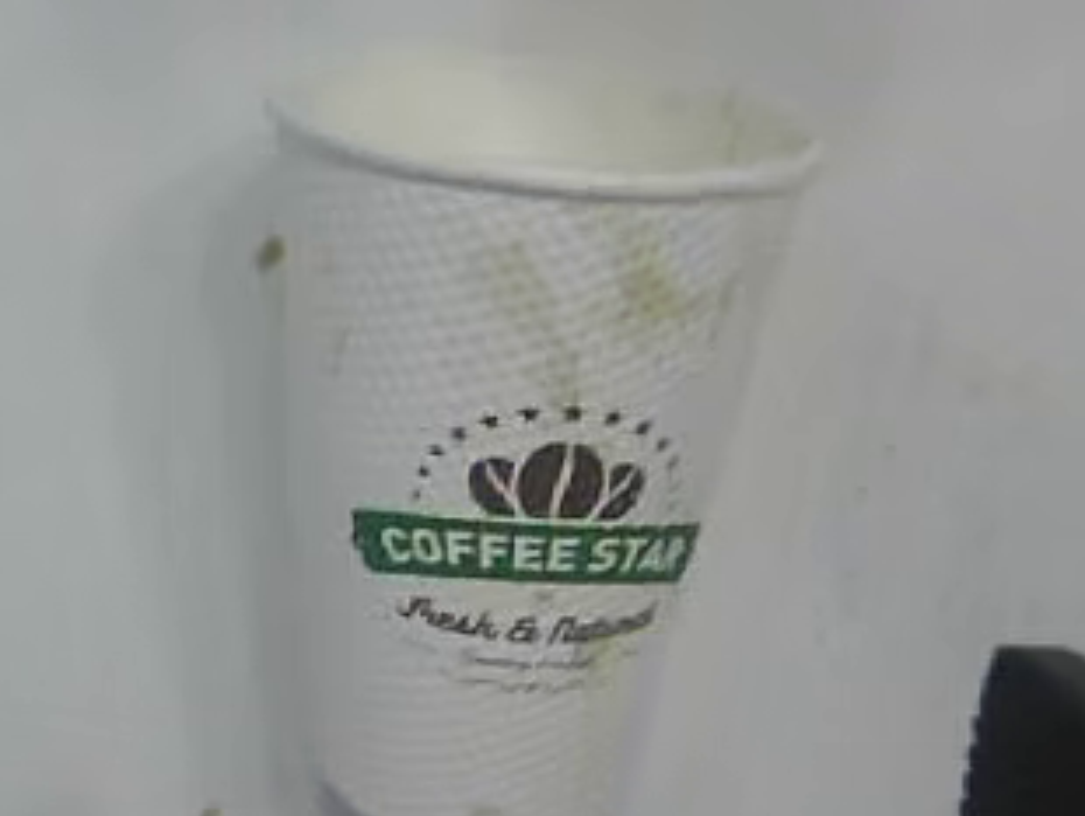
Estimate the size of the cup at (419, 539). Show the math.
True size ≈ 12.5 cm
Edges: (341, 795), (562, 72)
Size in the image = sqrt((562 - 341)^2 + (795 - 72)^2) = 756 px
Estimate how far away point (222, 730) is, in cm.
35.0
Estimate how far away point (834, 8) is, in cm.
29.0
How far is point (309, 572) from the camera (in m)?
0.278
